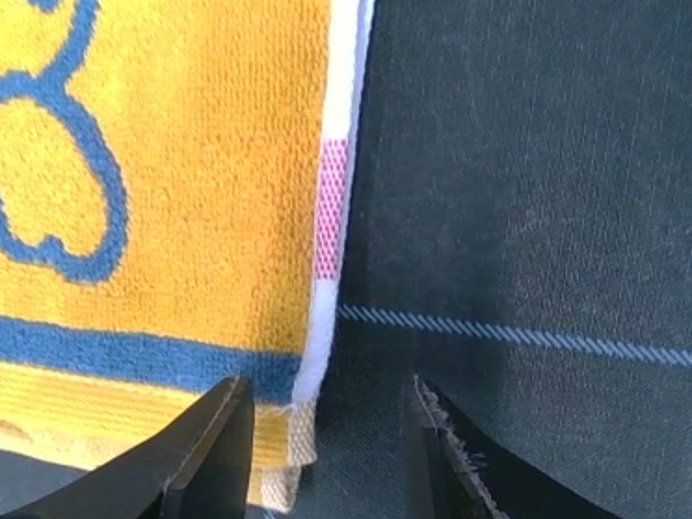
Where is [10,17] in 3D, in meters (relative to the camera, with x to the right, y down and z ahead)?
(-0.073, -0.052, 0.161)

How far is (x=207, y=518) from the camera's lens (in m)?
0.097

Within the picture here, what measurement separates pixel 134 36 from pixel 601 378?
0.120m

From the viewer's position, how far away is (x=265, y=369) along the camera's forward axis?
153mm

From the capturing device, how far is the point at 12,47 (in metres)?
0.162

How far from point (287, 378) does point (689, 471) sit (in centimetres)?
8.5

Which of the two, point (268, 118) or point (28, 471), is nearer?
point (268, 118)

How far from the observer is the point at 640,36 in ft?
0.469

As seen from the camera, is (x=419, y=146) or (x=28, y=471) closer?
(x=419, y=146)

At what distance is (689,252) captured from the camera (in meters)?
0.143

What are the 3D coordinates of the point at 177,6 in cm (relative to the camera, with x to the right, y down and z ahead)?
(-3.4, -5.1, 15.1)

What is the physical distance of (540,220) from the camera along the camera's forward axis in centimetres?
14.9

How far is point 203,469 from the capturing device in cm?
9.4

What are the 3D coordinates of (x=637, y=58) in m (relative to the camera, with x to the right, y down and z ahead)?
(0.056, -0.038, 0.143)

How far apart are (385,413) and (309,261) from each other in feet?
0.125

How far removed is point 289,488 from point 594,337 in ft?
0.238

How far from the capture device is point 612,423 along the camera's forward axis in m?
0.148

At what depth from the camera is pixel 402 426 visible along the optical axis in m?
0.157

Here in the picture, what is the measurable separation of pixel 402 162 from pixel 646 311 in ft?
0.190

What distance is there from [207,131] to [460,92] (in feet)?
0.172

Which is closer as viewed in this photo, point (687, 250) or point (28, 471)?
point (687, 250)
